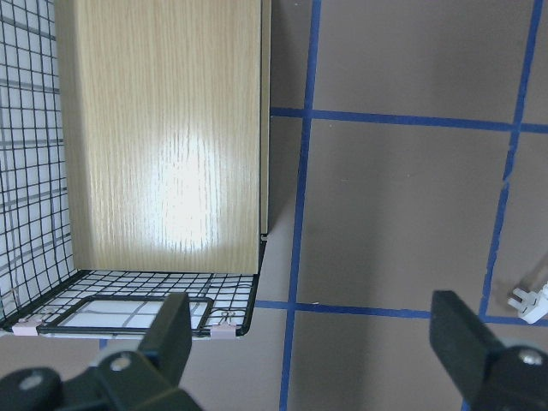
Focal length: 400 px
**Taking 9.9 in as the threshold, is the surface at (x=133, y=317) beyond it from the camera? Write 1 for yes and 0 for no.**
1

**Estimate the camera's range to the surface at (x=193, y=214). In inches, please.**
16.2 in

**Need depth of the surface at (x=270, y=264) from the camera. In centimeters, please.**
48.2 cm

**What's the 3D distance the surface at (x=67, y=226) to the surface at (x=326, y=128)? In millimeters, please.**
315 mm

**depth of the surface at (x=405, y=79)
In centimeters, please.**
45.6 cm

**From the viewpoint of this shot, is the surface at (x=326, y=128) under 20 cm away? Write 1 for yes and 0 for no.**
0

